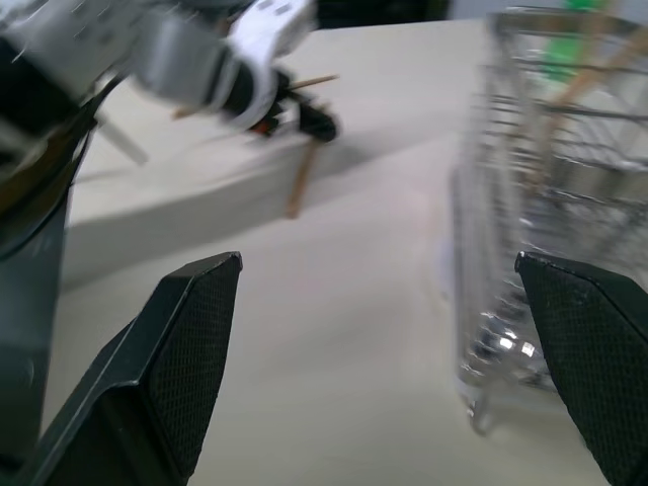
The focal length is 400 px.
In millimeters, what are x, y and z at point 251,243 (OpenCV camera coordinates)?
(-52, 1, 303)

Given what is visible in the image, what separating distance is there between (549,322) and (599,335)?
0.017 metres

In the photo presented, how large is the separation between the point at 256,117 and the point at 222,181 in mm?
75

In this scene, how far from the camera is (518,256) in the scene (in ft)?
0.323

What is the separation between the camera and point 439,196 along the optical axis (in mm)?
354

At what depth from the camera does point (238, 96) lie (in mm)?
297

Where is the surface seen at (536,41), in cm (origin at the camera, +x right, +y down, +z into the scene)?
(13.8, -12.8, 25.3)

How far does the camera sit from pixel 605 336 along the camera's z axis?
0.068m

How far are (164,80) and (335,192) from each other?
0.163 meters

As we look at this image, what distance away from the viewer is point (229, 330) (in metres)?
0.092

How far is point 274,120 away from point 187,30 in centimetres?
10.9

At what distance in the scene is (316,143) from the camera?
41.5 centimetres

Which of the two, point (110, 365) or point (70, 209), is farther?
point (70, 209)

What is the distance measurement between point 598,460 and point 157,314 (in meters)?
0.081

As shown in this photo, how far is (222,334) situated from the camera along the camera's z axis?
0.087 m

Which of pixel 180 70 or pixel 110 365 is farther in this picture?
pixel 180 70

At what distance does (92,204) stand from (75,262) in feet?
0.226

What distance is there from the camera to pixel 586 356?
7.3cm

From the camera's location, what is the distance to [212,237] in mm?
307

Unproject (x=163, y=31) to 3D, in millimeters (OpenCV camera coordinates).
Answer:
(-96, -128, 242)

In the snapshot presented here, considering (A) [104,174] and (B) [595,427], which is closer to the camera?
(B) [595,427]

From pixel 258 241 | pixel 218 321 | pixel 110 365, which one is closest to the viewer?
pixel 110 365

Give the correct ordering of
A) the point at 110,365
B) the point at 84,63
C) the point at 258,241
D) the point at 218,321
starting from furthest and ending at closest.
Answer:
the point at 258,241 > the point at 84,63 > the point at 218,321 > the point at 110,365
